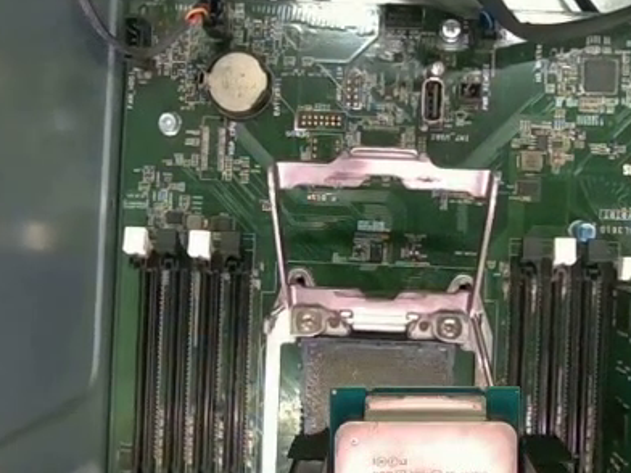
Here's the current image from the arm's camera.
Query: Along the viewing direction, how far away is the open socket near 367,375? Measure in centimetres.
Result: 21.5 centimetres from the camera.
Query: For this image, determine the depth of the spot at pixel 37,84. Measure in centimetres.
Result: 17.8 centimetres from the camera.
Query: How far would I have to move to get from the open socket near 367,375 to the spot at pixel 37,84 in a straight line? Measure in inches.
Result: Straight line: 5.2 inches.
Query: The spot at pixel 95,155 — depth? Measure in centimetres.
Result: Roughly 21.4 centimetres.
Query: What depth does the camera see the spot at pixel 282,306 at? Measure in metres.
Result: It's about 0.218 metres away.
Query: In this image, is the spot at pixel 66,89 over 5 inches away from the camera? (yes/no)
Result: yes
